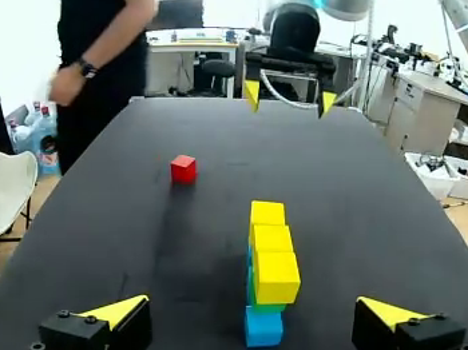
**Considering only the red cube @ 182,166 and the blue cube @ 262,326, is the red cube @ 182,166 in the foreground or the background?**
the background

**If you're looking at the blue cube @ 262,326 in the image and want to look at the red cube @ 182,166 next, which way do you shift your gaze, left or right?**
left

**Would a depth camera at this viewpoint give the red cube @ 182,166 a lesser depth reading than the yellow cube @ 274,269?**
no

**To make the blue cube @ 262,326's bounding box enclose the red cube @ 182,166 as well, do you extend it on the left or right side?**
left

**When a scanner sweeps this picture from top to bottom, does it reach the red cube @ 182,166 earlier than the yellow cube @ 274,269?**
yes

